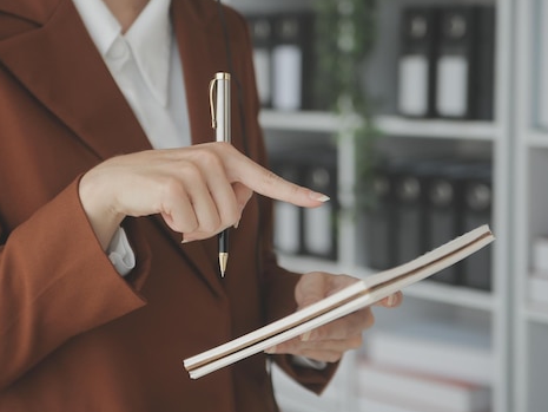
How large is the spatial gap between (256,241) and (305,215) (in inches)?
71.3

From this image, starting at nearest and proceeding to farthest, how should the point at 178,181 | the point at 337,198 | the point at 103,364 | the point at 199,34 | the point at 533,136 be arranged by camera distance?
the point at 178,181 < the point at 103,364 < the point at 199,34 < the point at 533,136 < the point at 337,198

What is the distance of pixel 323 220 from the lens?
3.08 meters

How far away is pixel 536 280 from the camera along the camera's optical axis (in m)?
2.54

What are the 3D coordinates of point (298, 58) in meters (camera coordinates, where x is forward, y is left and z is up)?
(3.07, -0.07, 0.43)

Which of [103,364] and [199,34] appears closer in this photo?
[103,364]

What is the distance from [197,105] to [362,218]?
1.78 metres

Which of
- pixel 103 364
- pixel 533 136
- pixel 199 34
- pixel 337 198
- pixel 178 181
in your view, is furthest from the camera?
pixel 337 198

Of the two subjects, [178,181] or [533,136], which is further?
[533,136]

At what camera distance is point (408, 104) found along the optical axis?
2803mm

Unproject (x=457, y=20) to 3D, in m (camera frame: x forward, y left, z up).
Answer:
(2.67, -0.47, 0.47)

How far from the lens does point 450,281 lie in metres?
2.78

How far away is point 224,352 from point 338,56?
2105 millimetres

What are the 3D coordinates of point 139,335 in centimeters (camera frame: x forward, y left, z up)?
(113, 15, -14)

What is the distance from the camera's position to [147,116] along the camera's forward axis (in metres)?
1.22

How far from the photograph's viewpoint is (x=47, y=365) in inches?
42.6

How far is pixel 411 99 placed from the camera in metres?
2.79

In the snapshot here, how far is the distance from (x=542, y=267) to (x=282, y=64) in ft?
3.33

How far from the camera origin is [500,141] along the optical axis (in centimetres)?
255

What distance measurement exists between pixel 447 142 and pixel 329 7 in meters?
0.59

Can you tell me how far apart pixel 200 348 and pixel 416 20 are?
5.80 ft

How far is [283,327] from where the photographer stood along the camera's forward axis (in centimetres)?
85

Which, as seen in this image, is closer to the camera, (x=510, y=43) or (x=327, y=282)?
(x=327, y=282)
